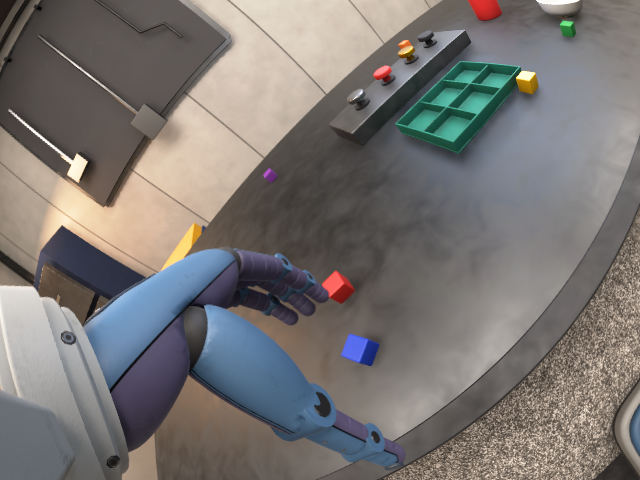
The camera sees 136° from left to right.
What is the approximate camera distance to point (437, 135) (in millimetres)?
359

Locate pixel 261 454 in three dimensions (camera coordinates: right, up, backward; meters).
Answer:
(-0.084, -0.309, -0.294)

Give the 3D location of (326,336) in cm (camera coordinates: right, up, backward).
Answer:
(0.9, -12.9, -34.4)

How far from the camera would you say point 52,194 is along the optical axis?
120.1 cm

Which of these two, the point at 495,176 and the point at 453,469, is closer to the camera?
the point at 495,176

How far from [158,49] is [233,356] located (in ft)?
5.683

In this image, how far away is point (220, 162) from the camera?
1613mm

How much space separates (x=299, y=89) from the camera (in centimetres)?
153.8

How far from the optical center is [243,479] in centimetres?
28.2

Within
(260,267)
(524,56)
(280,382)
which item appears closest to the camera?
(280,382)

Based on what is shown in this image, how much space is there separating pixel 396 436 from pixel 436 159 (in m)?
0.373

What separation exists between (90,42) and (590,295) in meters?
2.087

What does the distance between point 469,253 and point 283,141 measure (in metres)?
0.785

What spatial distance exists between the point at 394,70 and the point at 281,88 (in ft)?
3.856

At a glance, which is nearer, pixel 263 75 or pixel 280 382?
pixel 280 382

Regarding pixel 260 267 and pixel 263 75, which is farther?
pixel 263 75

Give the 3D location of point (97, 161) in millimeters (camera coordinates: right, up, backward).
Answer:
(-1393, 491, -1226)

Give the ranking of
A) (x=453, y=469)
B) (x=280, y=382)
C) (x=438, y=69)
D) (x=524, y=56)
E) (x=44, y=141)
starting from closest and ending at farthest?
(x=280, y=382), (x=524, y=56), (x=438, y=69), (x=453, y=469), (x=44, y=141)

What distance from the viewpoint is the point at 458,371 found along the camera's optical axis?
212 millimetres

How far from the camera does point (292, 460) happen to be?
26.2 cm

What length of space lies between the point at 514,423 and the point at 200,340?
1.094 m

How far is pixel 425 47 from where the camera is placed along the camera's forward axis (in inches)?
20.00

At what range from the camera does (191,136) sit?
1.457 m
